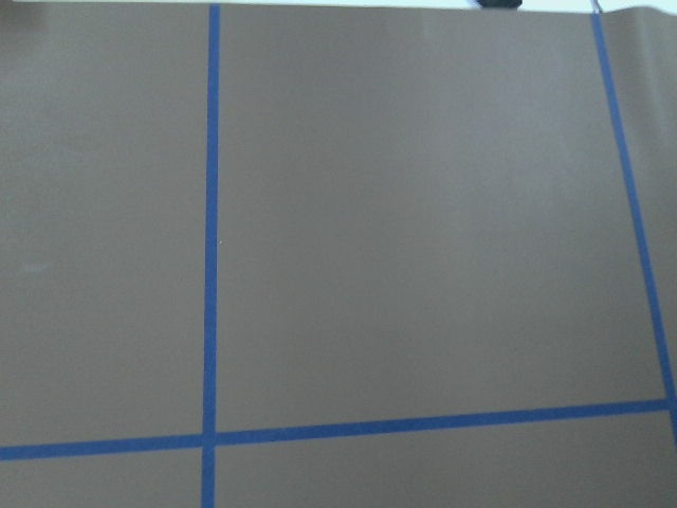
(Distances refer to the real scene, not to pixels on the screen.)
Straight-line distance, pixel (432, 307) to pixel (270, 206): 0.169 metres.
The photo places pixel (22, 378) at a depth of 0.386 metres.
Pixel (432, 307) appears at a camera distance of 0.433 metres.
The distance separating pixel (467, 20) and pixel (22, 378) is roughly 0.525 metres.
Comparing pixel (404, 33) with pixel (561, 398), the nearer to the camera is pixel (561, 398).
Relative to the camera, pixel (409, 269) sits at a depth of 0.439 metres.
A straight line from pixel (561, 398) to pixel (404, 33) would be 0.377 metres long.
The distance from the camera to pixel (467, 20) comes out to 0.507 metres.
